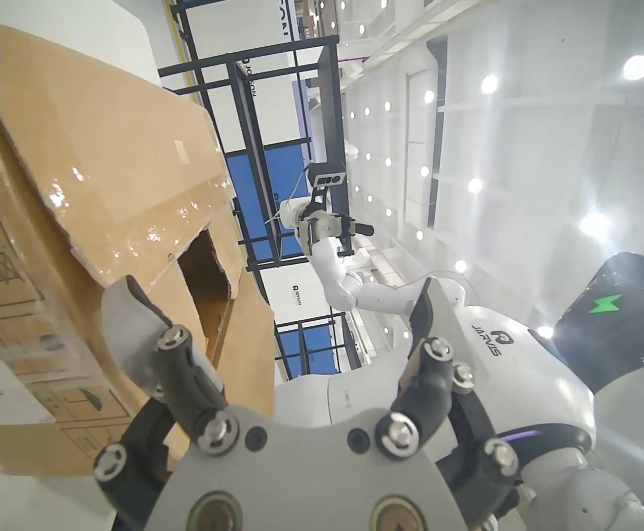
Q1. is point <412, 24> more distant from the lens than point <178, 87>
A1. Yep.

Q2. what depth is point <459, 42> at
In m, please.
A2. 3.90

Q3. i need the depth for point <353, 383>
In m, please.
A3. 0.50

Q4. Need to know the nearer one: point <474, 255> or point <202, 38>.
A4. point <202, 38>

Q5. How far into the scene is point <477, 218>, counting from the camera (m)?
A5. 4.88

